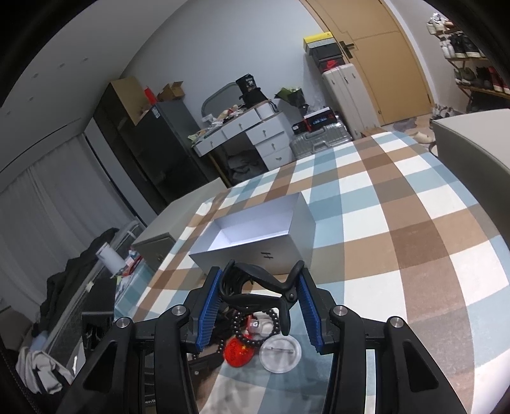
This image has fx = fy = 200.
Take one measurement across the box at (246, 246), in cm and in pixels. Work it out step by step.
Actual size: about 19.7 cm
Edges: (195, 263), (315, 225)
Size in pixels = sqrt((315 - 195)^2 + (263 - 225)^2) = 126 px
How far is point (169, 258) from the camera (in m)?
0.508
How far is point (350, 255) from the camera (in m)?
0.221
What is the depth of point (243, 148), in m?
2.231
